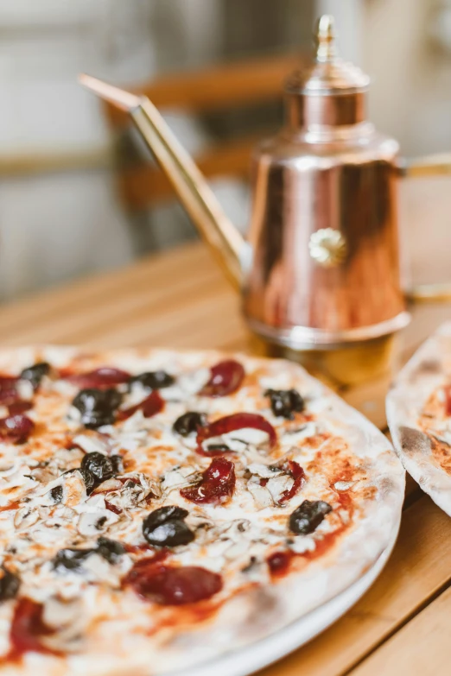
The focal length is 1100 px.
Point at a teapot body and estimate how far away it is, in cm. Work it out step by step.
Location: (325, 237)
Edge pixels: (320, 346), (330, 129)
Span in pixels = √((330 - 320)² + (346 - 129)²) = 217 px
True span ≈ 12.6 cm
Depth = focal length · true span / span in pixels = 1100 · 12.6 / 217 = 63.9 cm
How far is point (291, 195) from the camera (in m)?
0.630
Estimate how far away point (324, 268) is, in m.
0.630
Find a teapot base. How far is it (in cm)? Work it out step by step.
Location: (339, 360)
Edge pixels: (253, 351), (395, 362)
Span in pixels = √((395 - 253)² + (362 - 351)²) = 142 px
True span ≈ 8.5 cm
Depth = focal length · true span / span in pixels = 1100 · 8.5 / 142 = 65.8 cm
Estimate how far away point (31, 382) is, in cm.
62.8
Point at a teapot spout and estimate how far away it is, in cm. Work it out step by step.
Location: (181, 178)
Edge pixels: (84, 74), (241, 285)
Span in pixels = √((241 - 84)² + (285 - 74)²) = 263 px
True span ≈ 15.9 cm
Depth = focal length · true span / span in pixels = 1100 · 15.9 / 263 = 66.5 cm
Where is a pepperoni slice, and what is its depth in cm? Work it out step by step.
Location: (173, 583)
Edge pixels: (127, 578), (221, 587)
Span in pixels = √((221 - 127)² + (587 - 578)²) = 94 px
True span ≈ 4.1 cm
Depth = focal length · true span / span in pixels = 1100 · 4.1 / 94 = 48.0 cm
